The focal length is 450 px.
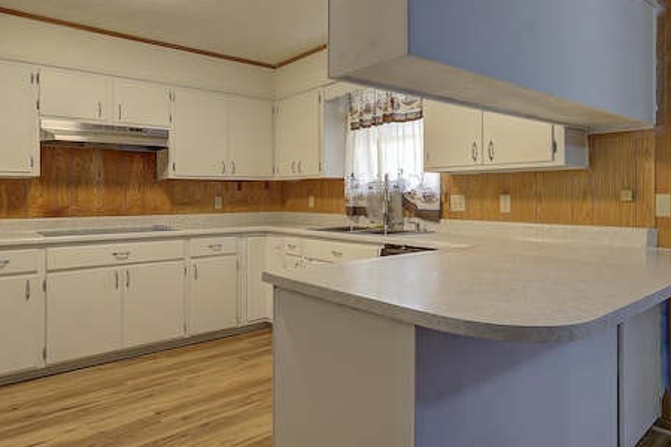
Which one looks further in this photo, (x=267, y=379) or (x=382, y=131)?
(x=382, y=131)

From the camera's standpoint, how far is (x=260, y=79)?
14.0 feet

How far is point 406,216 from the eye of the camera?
11.7 feet

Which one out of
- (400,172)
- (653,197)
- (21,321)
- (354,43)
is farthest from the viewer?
(400,172)

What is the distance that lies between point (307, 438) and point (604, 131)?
215cm

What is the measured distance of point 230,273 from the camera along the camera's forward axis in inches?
151

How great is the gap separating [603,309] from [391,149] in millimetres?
2672

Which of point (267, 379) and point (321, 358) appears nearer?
point (321, 358)

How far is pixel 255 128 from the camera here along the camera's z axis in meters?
4.25

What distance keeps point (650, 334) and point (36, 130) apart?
3.87m

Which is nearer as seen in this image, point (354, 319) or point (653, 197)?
point (354, 319)

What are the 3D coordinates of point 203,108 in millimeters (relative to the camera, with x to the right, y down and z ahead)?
(-1164, -1018, 3893)

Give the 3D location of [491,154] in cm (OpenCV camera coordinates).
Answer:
(90, -41, 265)

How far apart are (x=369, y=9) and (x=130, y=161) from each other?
3212mm

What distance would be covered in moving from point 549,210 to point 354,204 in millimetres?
1657

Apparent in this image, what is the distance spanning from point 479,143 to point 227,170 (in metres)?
2.30

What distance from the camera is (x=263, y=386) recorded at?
9.41ft

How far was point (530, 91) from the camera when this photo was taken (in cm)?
151

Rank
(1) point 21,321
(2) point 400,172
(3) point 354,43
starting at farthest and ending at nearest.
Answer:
(2) point 400,172
(1) point 21,321
(3) point 354,43

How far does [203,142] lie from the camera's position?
3.90 m

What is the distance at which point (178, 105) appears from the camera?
12.3 feet

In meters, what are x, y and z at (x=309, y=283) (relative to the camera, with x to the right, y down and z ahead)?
(-0.08, 0.18, 1.37)

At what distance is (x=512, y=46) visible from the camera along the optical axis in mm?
1378
